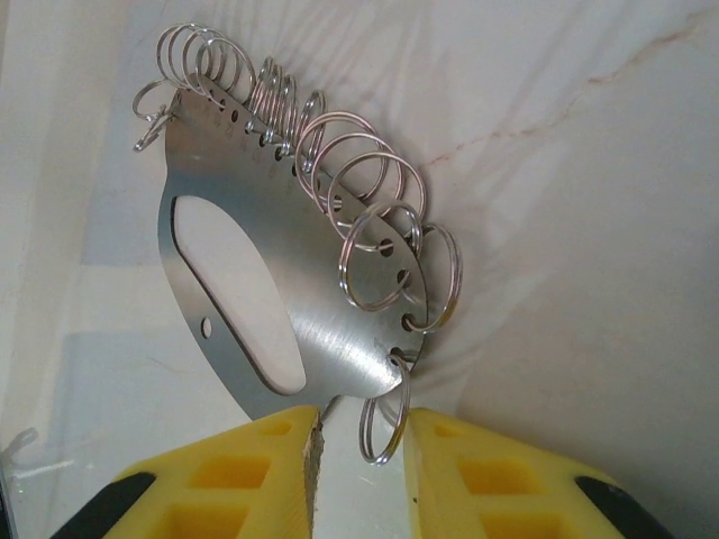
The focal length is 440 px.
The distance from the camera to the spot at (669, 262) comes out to 6.9 cm.
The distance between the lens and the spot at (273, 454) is 7.1 cm.
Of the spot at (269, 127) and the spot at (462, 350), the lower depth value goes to the spot at (462, 350).
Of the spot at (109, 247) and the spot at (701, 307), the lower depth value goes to the spot at (701, 307).
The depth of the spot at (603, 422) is 7.4 cm.
